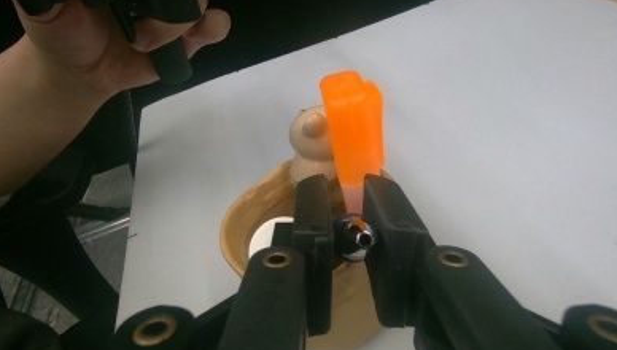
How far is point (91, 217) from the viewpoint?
4.076 ft

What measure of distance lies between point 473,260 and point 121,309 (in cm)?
23.0

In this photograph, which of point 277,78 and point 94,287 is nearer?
point 277,78

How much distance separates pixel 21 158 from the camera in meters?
0.281

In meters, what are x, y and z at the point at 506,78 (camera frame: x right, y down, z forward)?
(0.172, -0.084, 0.300)

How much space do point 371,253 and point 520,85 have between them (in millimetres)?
277

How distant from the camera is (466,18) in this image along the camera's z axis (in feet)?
1.278

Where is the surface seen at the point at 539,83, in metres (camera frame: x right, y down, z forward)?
(0.192, -0.076, 0.286)

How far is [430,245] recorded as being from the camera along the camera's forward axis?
0.247 ft

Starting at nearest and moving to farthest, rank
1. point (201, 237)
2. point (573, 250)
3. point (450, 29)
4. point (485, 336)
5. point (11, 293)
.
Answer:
point (485, 336)
point (573, 250)
point (201, 237)
point (450, 29)
point (11, 293)

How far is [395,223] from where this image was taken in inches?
3.01

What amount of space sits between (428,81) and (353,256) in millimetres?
276

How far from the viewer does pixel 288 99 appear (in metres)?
0.352

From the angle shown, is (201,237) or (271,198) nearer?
(271,198)

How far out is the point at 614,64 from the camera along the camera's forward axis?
28.2 centimetres

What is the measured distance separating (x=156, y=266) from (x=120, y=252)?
1.099 metres

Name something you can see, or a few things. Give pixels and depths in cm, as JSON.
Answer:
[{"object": "blue ballpoint pen", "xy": [355, 236], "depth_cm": 8.5}]

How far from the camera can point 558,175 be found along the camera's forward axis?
220 millimetres
